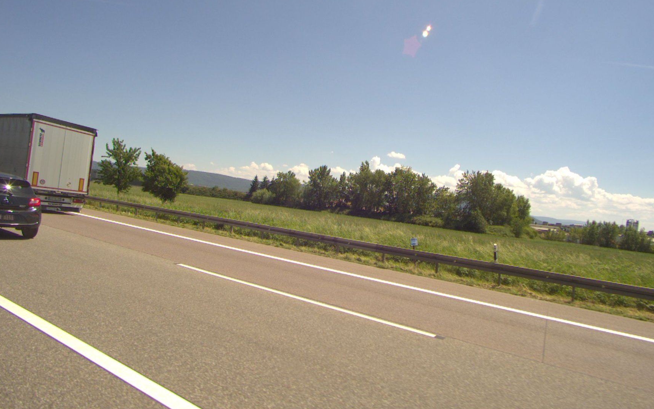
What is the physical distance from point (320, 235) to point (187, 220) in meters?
9.01

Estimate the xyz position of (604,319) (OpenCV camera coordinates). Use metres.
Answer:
(6.53, 2.61, 8.77)

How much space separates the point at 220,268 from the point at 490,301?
6.56 metres

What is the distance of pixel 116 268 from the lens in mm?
7071

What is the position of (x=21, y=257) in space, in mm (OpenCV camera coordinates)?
(-5647, 949, 6849)

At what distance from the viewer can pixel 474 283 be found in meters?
12.0

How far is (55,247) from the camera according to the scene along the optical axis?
27.6ft

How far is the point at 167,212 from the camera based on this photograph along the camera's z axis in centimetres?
2030

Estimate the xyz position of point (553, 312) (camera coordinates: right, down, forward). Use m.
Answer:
(5.34, 2.45, 8.79)

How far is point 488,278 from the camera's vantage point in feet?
44.6

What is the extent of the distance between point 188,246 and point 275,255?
280cm

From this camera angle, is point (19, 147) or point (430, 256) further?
point (19, 147)

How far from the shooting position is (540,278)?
11.1m

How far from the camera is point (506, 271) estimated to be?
11.6 metres

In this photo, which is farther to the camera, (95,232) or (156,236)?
(156,236)

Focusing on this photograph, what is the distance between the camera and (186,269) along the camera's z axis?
26.3ft

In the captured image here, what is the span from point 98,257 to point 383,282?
6.98 meters

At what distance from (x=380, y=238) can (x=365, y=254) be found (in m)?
1.52

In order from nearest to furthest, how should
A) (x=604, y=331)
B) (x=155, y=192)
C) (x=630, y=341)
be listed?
1. (x=630, y=341)
2. (x=604, y=331)
3. (x=155, y=192)

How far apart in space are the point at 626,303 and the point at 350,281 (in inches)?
354

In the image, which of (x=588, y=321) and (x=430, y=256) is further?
(x=430, y=256)

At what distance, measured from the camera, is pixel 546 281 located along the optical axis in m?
11.0

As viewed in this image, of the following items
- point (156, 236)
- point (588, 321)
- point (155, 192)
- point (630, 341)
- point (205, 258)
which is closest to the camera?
point (630, 341)
